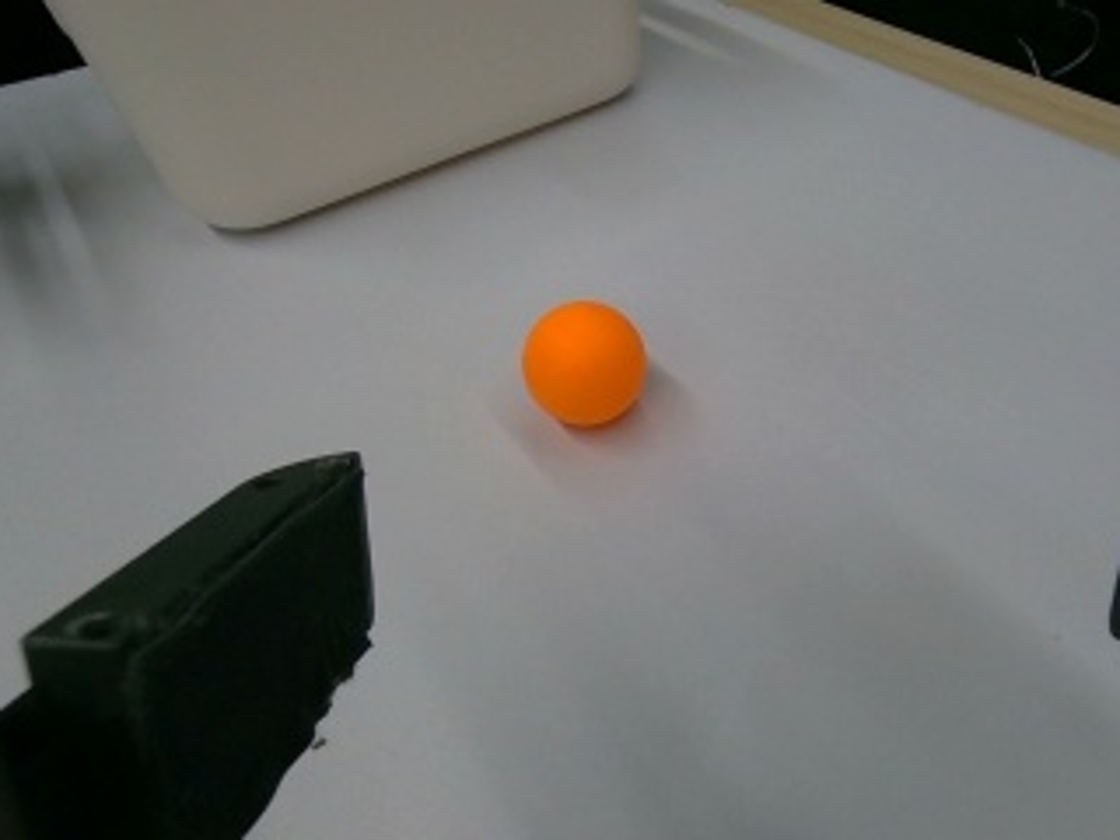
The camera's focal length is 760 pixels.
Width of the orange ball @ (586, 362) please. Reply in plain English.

The orange ball @ (586, 362) measures 1.5 in across.

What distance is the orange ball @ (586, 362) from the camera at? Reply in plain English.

From where the picture was taken, the orange ball @ (586, 362) is about 9.1 in away.

